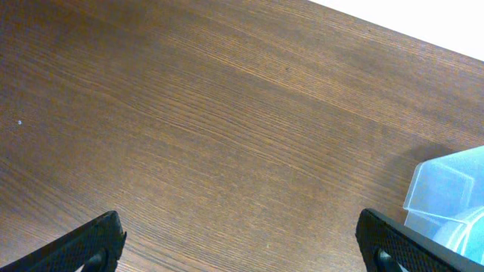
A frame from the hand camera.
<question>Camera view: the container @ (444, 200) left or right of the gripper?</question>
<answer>Confirmed: right.</answer>
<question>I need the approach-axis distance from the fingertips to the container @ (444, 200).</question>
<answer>Around 16.9 cm to go.</answer>
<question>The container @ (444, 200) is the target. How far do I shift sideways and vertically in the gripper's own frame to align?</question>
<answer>You'd move 25.3 cm to the right and 13.5 cm down.</answer>
